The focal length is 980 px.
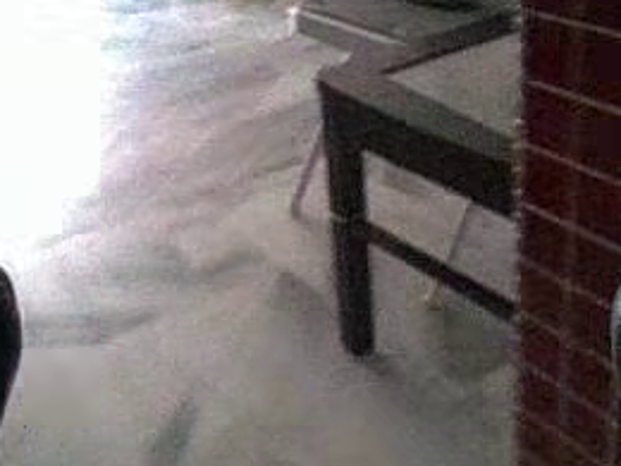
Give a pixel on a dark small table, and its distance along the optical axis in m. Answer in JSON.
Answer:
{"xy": [412, 137], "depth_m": 1.015}

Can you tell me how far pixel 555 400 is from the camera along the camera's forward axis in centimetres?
75.5

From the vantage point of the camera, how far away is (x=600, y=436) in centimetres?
72.7

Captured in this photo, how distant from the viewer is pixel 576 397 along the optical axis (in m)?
0.73

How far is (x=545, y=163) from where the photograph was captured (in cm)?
66.8

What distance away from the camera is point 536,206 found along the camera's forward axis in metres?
0.69

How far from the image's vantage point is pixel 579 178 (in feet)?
2.12
